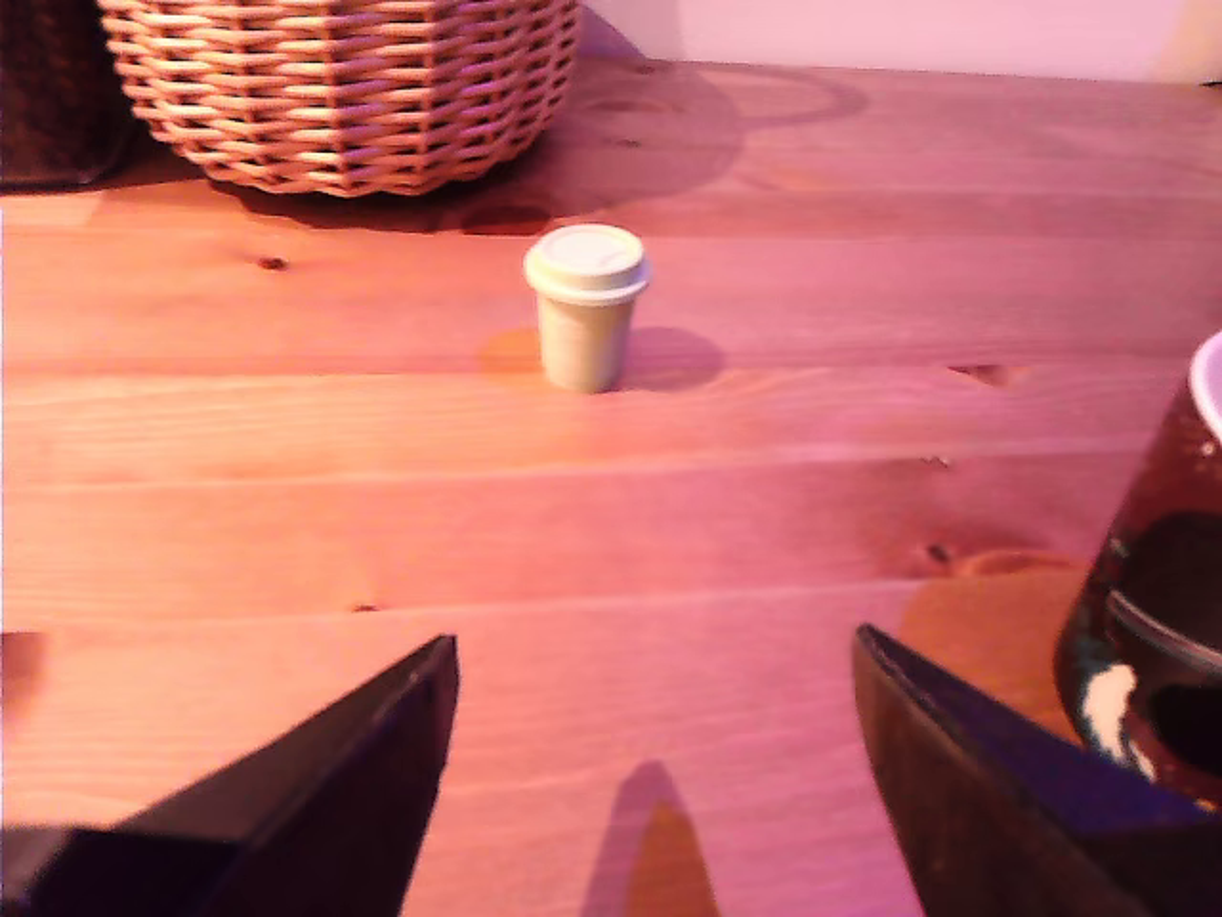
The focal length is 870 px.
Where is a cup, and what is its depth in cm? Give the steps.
Pixel: (587, 272)
Endpoints: (578, 226), (610, 387)
Apparent size = sqrt((610 - 578)^2 + (387 - 226)^2) = 164 px
Physical size ≈ 4.9 cm
Depth = focal length * physical size / apparent size = 870 * 4.9 / 164 = 26.0 cm
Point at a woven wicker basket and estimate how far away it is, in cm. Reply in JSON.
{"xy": [337, 96], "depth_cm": 29.5}
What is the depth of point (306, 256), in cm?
31.8
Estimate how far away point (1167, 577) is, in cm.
15.3
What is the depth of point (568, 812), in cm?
16.8
